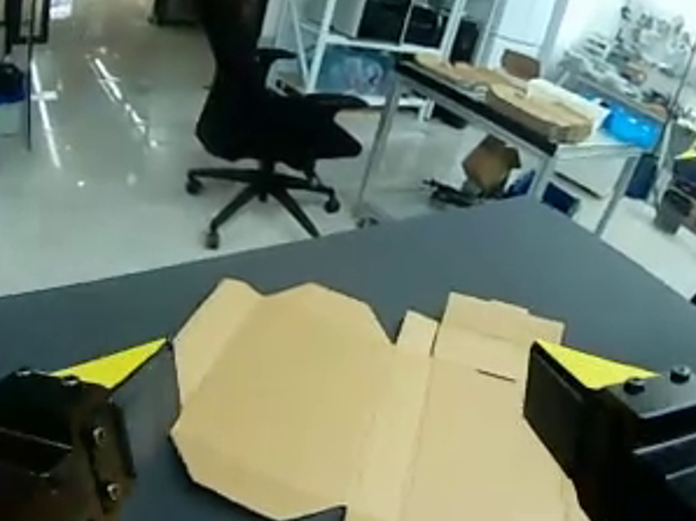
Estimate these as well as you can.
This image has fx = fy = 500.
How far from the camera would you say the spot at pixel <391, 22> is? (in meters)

It's about 2.981 m away.

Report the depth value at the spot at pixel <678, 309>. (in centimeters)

Close to 68.3 cm.

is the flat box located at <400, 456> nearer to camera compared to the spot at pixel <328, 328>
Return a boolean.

true

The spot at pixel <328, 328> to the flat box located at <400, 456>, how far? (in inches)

Close to 6.0 in.

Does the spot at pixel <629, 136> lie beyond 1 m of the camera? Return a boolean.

true

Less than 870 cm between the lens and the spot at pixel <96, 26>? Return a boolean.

true

